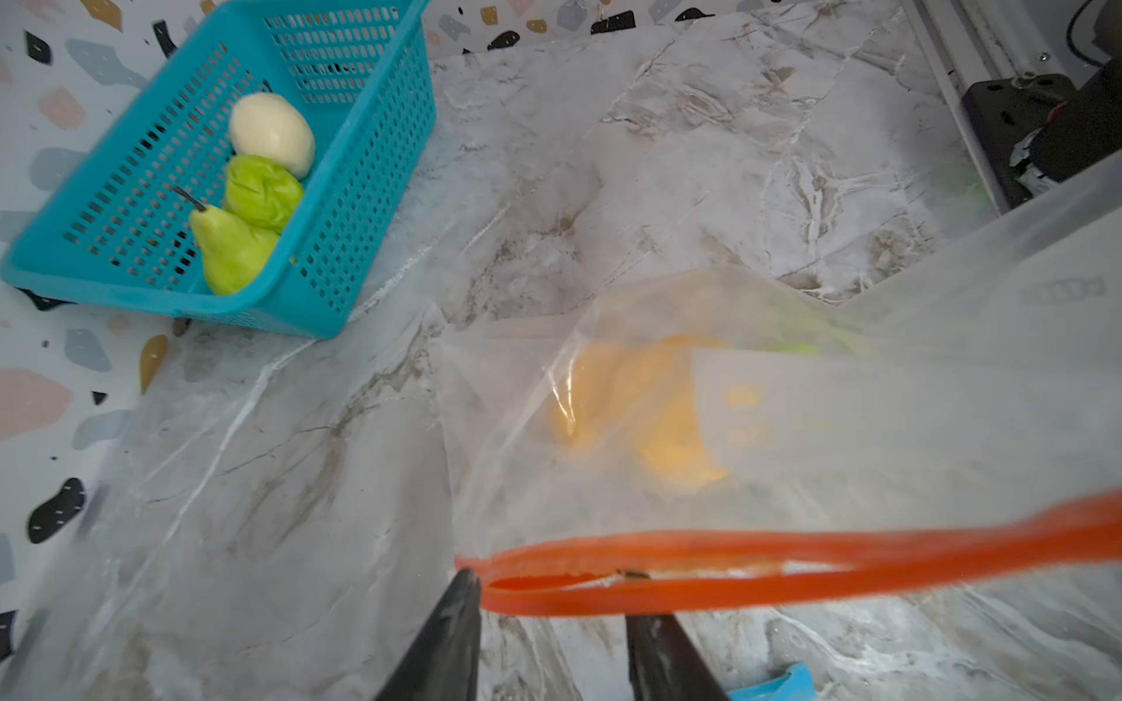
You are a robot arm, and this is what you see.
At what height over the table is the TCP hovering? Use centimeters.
The drop is 17.1 cm.
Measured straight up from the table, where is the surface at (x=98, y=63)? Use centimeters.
Its height is 12.8 cm.
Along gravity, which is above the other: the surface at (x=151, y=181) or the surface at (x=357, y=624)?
It's the surface at (x=151, y=181).
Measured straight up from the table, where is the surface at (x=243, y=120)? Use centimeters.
It's 7.1 cm up.
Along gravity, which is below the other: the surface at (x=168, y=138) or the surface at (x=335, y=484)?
It's the surface at (x=335, y=484).
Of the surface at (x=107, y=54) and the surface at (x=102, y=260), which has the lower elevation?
It's the surface at (x=102, y=260).
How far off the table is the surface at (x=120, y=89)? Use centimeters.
Its height is 10.8 cm.
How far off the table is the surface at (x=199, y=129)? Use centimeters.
Its height is 6.7 cm.
